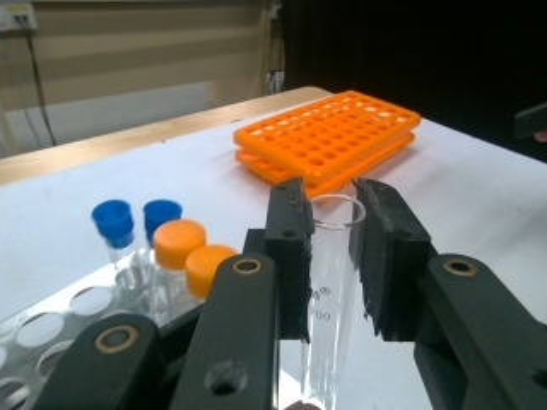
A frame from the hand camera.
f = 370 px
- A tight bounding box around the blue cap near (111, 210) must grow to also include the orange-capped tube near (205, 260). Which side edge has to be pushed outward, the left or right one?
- Right
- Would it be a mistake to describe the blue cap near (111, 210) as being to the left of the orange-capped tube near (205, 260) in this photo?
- No
